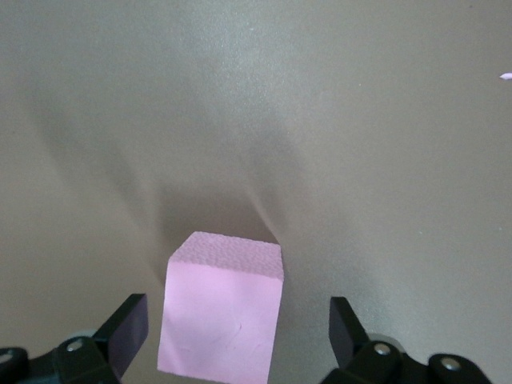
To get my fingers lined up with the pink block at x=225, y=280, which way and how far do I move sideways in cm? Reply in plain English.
Close to 0.7 centimeters to the left.

